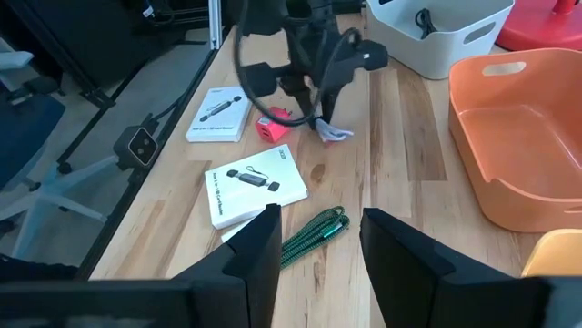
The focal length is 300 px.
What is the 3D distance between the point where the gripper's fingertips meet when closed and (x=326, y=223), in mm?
218

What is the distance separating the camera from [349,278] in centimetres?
29.1

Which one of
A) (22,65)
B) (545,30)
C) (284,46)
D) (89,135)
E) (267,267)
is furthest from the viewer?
(89,135)

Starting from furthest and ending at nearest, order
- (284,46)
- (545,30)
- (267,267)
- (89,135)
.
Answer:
(89,135) > (284,46) > (545,30) > (267,267)

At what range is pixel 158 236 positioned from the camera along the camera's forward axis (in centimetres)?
35.8

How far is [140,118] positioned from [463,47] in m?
2.02

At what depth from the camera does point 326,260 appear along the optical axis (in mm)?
306

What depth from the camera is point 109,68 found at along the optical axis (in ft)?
7.33

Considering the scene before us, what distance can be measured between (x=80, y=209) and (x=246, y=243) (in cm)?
169.3

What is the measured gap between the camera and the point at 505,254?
0.28 m

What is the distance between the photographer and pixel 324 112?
0.39m

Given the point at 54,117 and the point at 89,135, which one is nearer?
the point at 54,117

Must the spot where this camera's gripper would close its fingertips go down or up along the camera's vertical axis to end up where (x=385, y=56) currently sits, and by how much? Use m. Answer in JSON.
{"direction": "up", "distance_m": 0.130}

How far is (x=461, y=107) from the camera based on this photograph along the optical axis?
0.39m

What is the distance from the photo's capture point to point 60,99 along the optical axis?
2315 millimetres

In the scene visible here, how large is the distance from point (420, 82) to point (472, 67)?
0.11m

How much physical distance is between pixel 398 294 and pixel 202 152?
40.6 centimetres

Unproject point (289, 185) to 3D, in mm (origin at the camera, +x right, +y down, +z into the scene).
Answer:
(-9, 24, 358)

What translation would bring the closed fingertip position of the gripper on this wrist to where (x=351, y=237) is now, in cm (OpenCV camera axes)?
(4.8, 5.9, 20.8)

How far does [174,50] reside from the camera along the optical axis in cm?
255.7

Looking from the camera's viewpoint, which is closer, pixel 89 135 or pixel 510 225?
pixel 510 225

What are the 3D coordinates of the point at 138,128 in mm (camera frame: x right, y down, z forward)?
(-223, -51, 412)

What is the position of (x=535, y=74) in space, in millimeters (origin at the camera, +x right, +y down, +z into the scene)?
(289, -111, 355)

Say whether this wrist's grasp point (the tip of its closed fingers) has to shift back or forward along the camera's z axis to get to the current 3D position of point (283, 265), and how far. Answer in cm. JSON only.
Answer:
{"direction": "forward", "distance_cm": 19.5}

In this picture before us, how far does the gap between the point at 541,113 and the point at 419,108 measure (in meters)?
0.14

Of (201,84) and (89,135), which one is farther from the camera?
(89,135)

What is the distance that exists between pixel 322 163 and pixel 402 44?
24.9 centimetres
